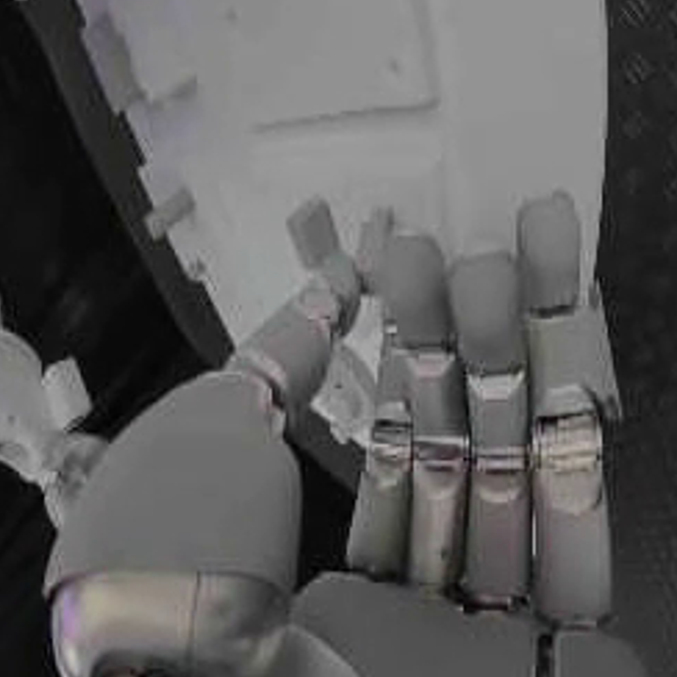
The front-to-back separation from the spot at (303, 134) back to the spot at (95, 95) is 200 millimetres.
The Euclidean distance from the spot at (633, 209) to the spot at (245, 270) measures 244 millimetres.
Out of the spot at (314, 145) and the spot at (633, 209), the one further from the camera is the spot at (314, 145).
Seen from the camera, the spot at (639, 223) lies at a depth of 86 millimetres.
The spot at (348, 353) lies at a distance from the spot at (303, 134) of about 109 millimetres.
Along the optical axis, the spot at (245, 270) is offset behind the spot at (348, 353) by 46 millimetres.
